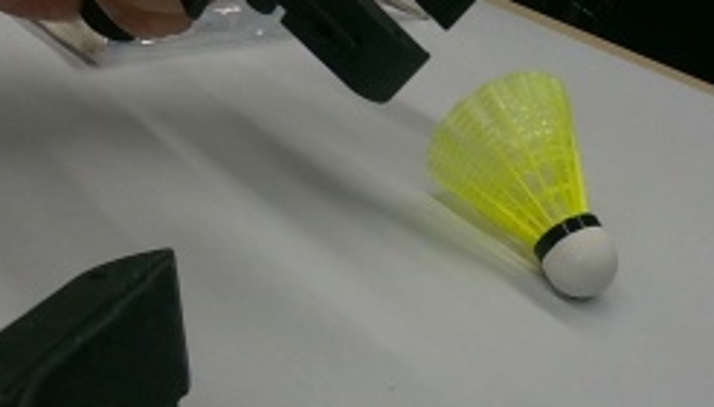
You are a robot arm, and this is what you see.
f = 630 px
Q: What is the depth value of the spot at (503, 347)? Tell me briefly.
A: Relative to the camera, the spot at (503, 347) sits at a depth of 19.8 centimeters.
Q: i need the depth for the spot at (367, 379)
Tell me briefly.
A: The z-distance from the camera to the spot at (367, 379) is 18.2 centimeters.
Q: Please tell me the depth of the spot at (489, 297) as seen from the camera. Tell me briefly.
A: The spot at (489, 297) has a depth from the camera of 21.8 centimeters.
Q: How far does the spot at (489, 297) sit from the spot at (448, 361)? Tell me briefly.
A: The distance from the spot at (448, 361) to the spot at (489, 297) is 3.7 centimeters.
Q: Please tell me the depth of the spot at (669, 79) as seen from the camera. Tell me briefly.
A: Measured from the camera, the spot at (669, 79) is 44.0 centimeters away.
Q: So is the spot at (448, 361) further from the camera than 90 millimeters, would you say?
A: yes
